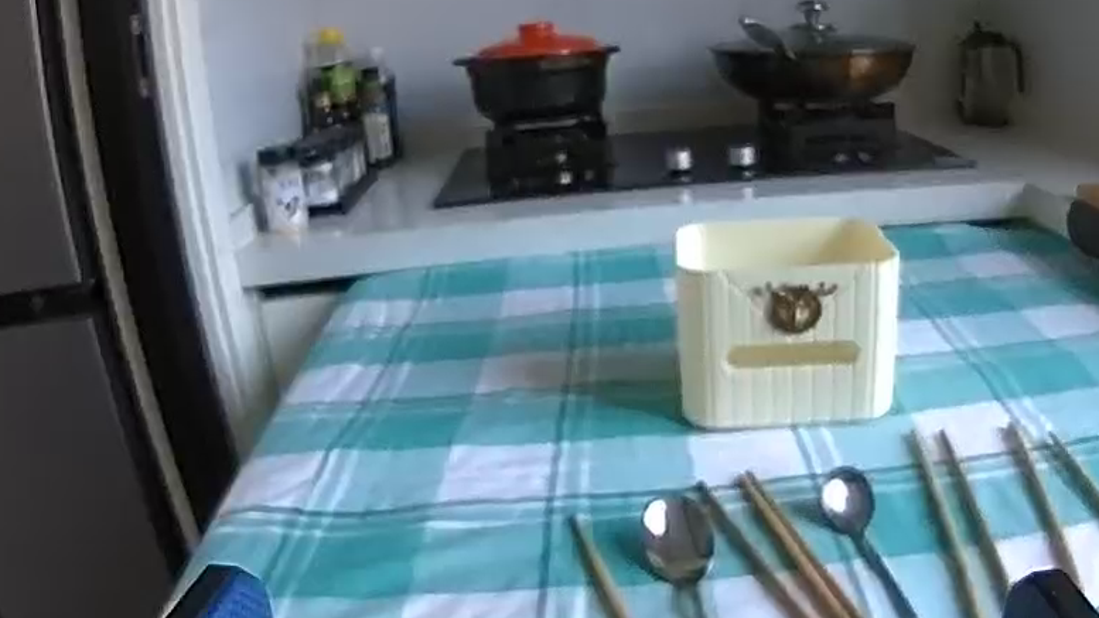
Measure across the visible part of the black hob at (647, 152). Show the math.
Physical span ≈ 71.7 cm
Opposite edges: (453, 167), (910, 133)
Apparent span = √((910 - 453)² + (167 - 133)²) = 458 px
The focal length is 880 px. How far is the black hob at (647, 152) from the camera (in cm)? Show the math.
Distance from the camera = focal length × physical span / apparent span = 880 × 71.7 / 458 = 137.8 cm
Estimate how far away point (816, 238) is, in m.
0.712
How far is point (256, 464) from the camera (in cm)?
63.9
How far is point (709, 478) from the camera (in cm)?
58.9
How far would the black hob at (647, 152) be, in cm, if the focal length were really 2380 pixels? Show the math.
Distance from the camera = focal length × physical span / apparent span = 2380 × 71.7 / 458 = 372.6 cm
